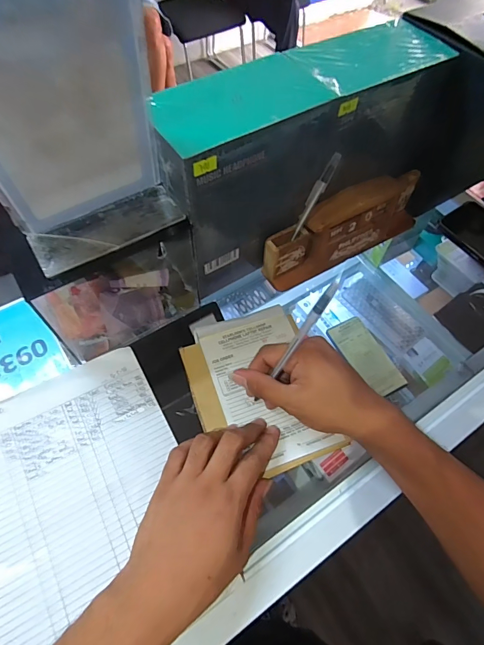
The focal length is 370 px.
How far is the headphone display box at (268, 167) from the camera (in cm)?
41.0
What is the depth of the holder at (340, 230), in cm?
47.1
